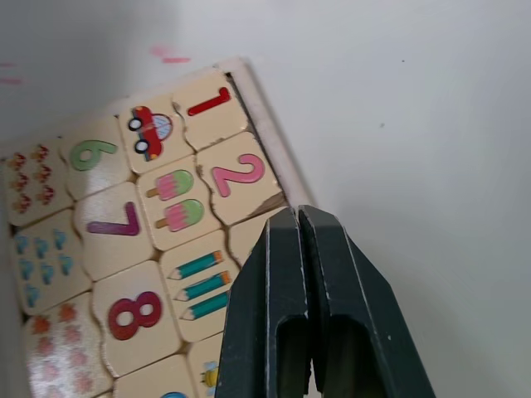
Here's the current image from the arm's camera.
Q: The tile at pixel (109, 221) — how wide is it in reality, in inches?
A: 1.0in
